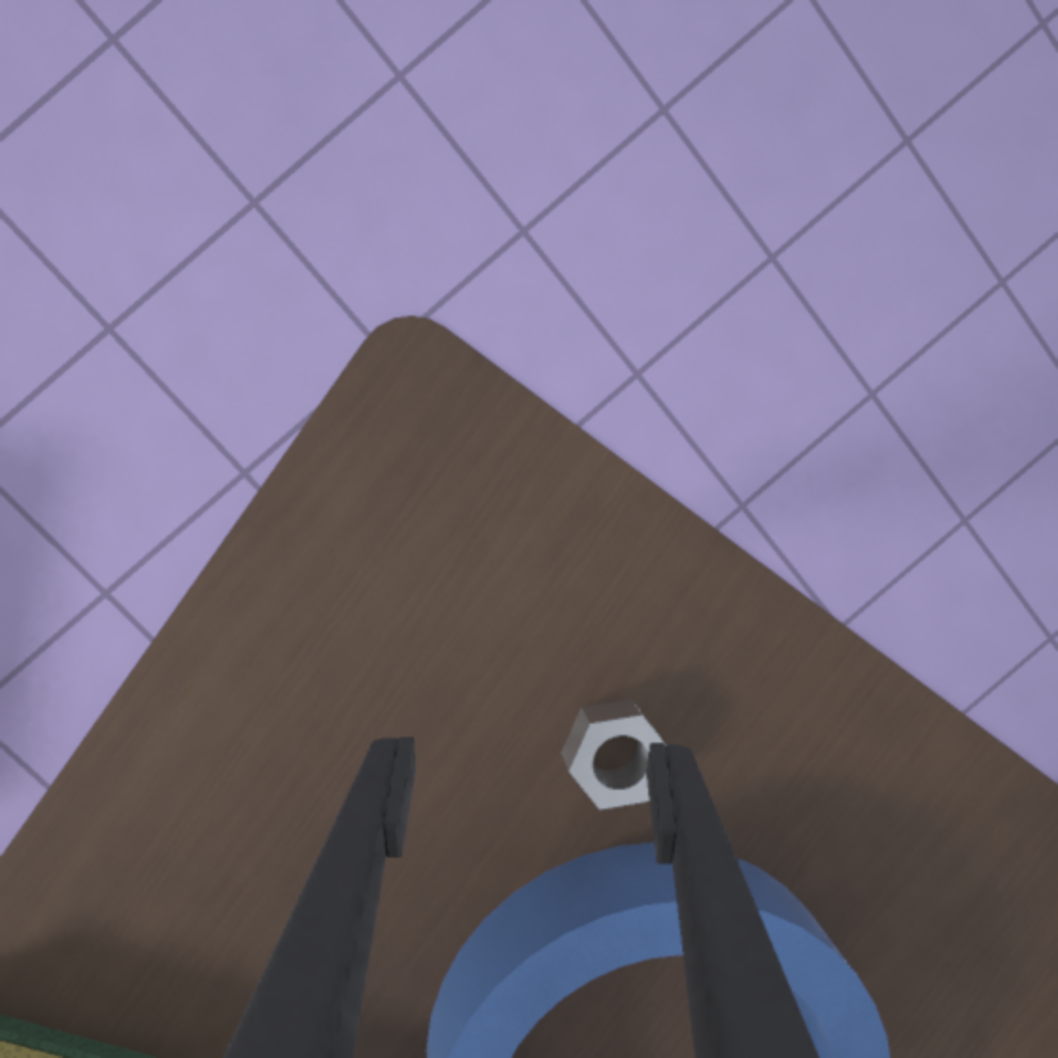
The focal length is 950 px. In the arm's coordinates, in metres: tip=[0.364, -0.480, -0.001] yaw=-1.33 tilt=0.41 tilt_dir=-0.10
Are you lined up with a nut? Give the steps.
Nut: at (592, 733)
Spot straight below the gripper: (500, 665)
Gap right in the image ≈ 0.018 m
Gap up in the image ≈ -0.013 m
Image right, in the arm's axes = (cos(yaw), sin(yaw)) = (cos(-1.33), sin(-1.33)) = (0.238, -0.971)
Image up, in the arm's axes = (-sin(yaw), cos(yaw)) = (0.971, 0.238)
Move = gap right * image right + gap up * image up = 0.018 * (0.238, -0.971) + (-0.013) * (0.971, 0.238) = (-0.008, -0.021) m
Goal = tip + move = (0.364, -0.480) + (-0.008, -0.021) = (0.356, -0.501) m
Distance to move = sqrt((-0.008)^2 + (-0.021)^2) = 0.022 m
Lined up (within 0.02 m)? 0.022 >= 0.02, so no
